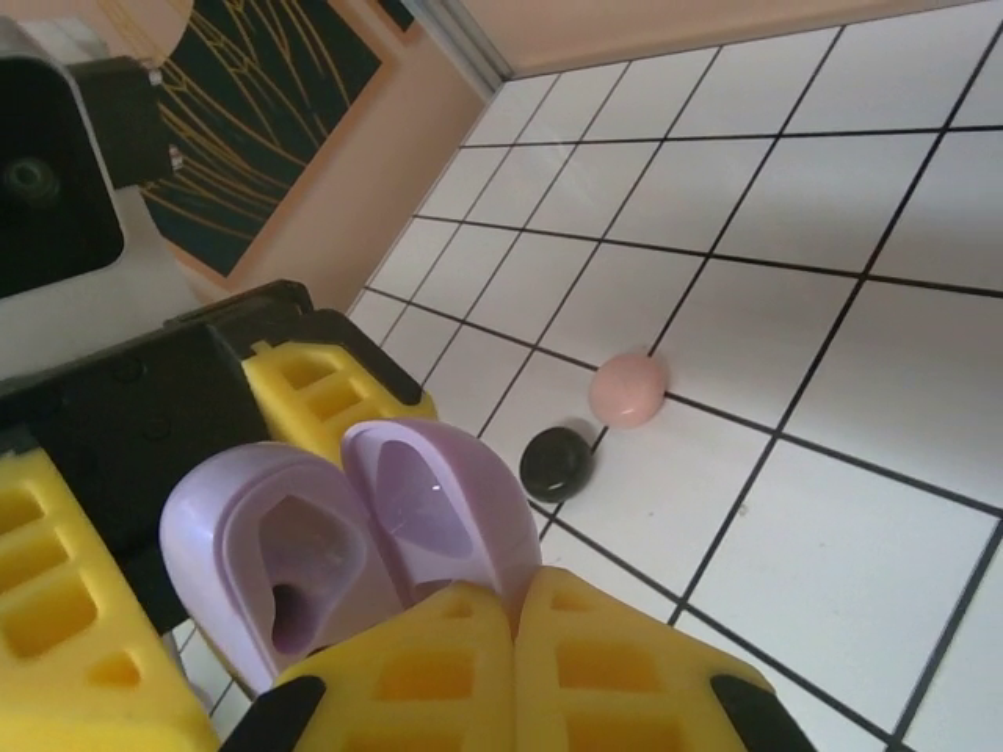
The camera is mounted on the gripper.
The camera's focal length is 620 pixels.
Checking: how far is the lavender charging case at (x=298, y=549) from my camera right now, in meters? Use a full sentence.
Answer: The lavender charging case at (x=298, y=549) appears at a camera distance of 0.084m.
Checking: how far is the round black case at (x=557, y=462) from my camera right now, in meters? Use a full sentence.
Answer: The round black case at (x=557, y=462) appears at a camera distance of 0.381m.
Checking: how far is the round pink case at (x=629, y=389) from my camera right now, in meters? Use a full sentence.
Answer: The round pink case at (x=629, y=389) appears at a camera distance of 0.373m.
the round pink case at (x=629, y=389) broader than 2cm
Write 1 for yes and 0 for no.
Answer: 1
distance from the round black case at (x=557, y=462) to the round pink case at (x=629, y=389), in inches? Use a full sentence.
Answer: The Euclidean distance from the round black case at (x=557, y=462) to the round pink case at (x=629, y=389) measures 2.5in.
